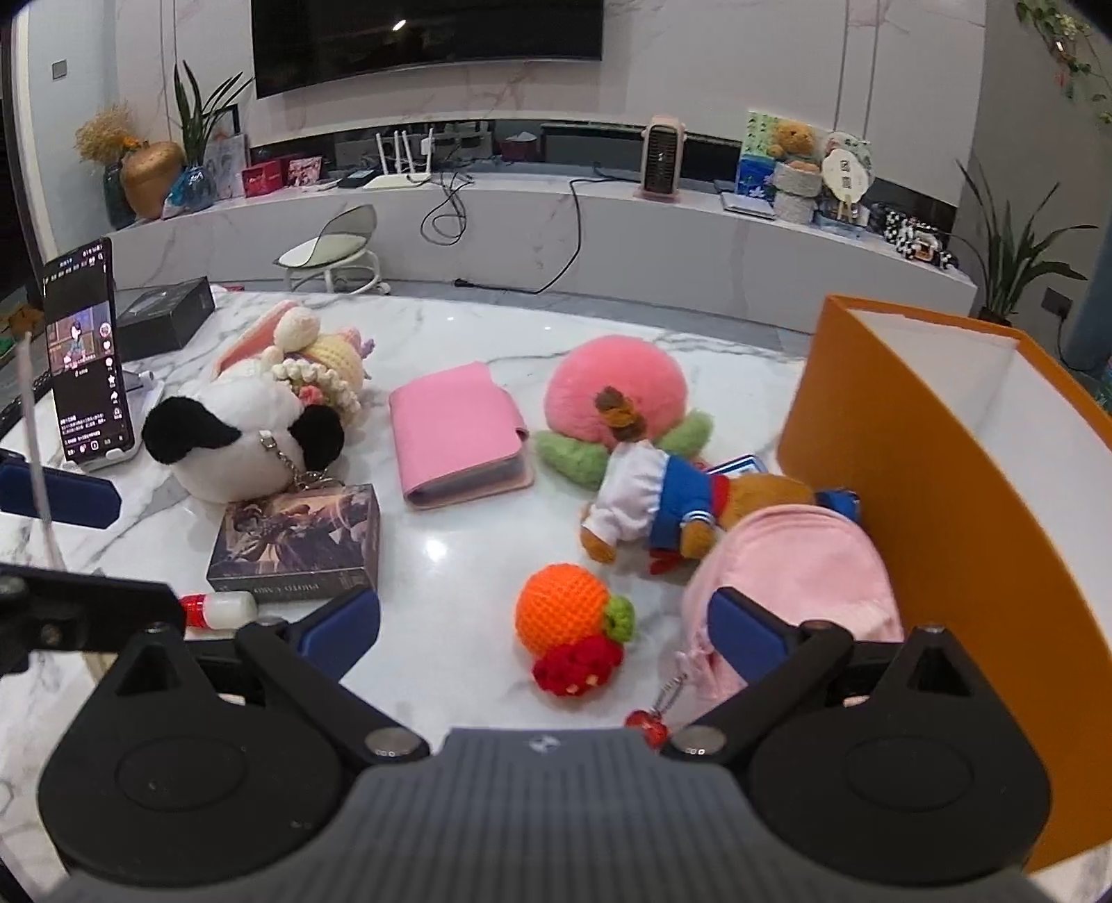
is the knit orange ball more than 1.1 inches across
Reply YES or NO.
YES
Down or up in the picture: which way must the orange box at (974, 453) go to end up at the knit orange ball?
down
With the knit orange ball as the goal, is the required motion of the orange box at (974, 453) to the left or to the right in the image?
left
